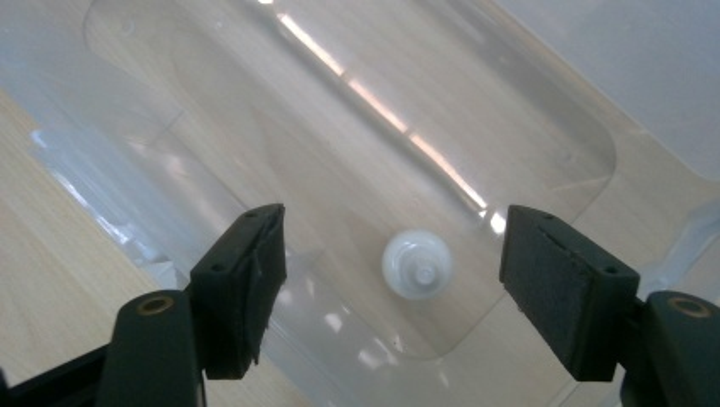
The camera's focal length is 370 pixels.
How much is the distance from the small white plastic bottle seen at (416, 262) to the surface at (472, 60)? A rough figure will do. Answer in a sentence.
The Euclidean distance from the small white plastic bottle seen at (416, 262) to the surface at (472, 60) measures 124 millimetres.

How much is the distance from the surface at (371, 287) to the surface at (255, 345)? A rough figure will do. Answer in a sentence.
The Euclidean distance from the surface at (371, 287) to the surface at (255, 345) measures 141 millimetres.

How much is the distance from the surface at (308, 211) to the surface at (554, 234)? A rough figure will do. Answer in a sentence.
The Euclidean distance from the surface at (308, 211) to the surface at (554, 234) measures 154 millimetres.

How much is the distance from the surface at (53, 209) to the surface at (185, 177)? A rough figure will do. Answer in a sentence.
The Euclidean distance from the surface at (53, 209) to the surface at (185, 177) measures 87 millimetres.

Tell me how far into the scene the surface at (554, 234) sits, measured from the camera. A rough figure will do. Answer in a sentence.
The distance from the camera to the surface at (554, 234) is 84 millimetres.

